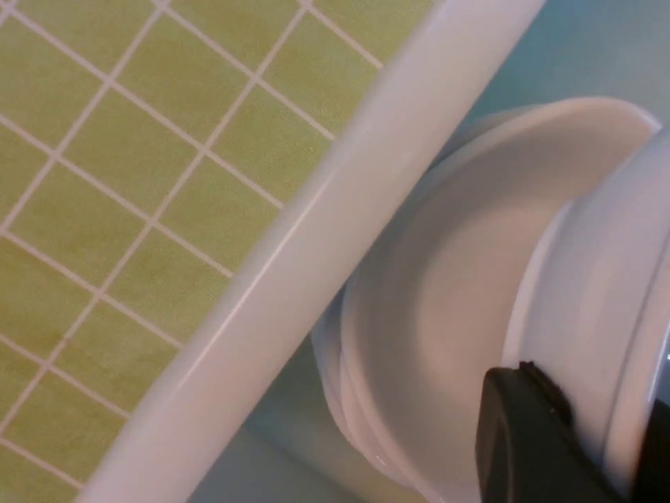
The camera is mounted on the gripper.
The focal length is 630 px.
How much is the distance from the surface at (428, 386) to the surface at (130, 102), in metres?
0.169 m
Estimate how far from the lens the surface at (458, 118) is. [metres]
0.153 m
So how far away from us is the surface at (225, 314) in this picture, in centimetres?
14.9 cm
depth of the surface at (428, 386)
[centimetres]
21.0 cm
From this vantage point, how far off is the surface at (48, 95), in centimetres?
26.1 cm
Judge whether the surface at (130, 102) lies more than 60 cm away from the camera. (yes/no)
no
